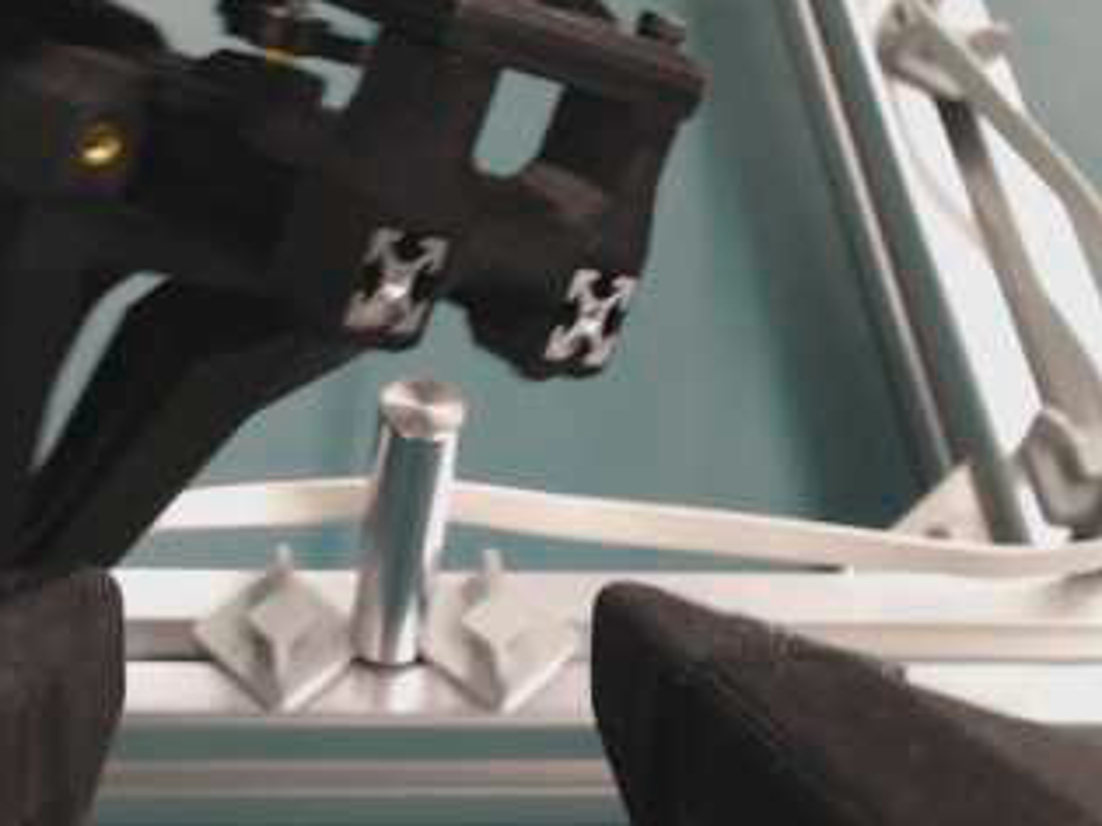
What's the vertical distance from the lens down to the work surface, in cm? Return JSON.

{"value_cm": 30.1}

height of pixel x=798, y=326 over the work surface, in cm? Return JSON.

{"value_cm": 0.0}

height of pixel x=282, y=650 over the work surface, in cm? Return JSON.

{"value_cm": 3.1}

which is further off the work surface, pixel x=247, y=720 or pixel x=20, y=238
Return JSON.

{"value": "pixel x=20, y=238"}

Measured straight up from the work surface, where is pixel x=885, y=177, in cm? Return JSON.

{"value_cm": 2.0}

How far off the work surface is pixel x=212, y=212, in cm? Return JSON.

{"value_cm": 14.8}

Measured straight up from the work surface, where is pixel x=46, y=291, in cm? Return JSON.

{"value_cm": 14.0}

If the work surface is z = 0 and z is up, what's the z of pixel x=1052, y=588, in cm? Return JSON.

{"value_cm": 2.6}

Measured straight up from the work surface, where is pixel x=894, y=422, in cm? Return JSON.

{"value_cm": 0.0}

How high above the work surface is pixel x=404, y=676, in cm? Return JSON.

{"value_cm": 2.7}

